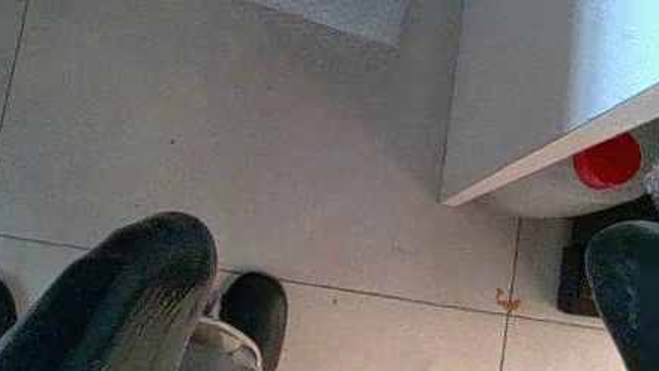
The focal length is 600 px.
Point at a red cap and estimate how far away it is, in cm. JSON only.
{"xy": [610, 162], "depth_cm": 45.0}
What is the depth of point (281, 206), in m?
0.657
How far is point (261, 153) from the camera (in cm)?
65.8
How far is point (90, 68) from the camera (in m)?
0.655
